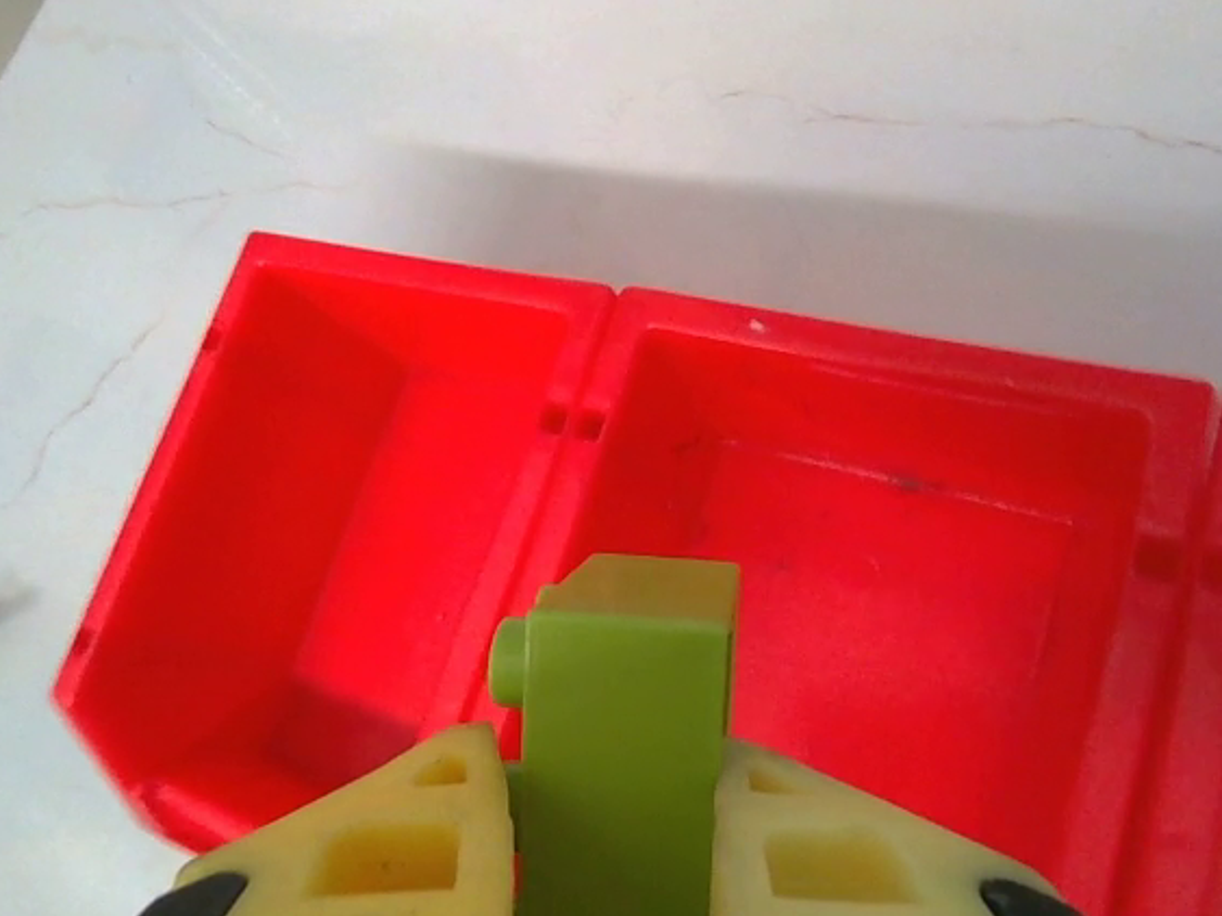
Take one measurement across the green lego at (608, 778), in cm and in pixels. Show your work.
True size ≈ 1.8 cm
Endpoints: (517, 773), (714, 785)
Apparent size = √((714 - 517)² + (785 - 773)²) = 197 px
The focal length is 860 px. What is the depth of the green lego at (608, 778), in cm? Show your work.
Distance from the camera = focal length · true size / apparent size = 860 · 1.8 / 197 = 7.9 cm
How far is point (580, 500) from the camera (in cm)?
19.0
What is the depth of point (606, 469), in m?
0.20
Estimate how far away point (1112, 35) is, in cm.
26.1
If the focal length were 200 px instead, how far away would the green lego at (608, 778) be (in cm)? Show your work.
Distance from the camera = focal length · true size / apparent size = 200 · 1.8 / 197 = 1.8 cm
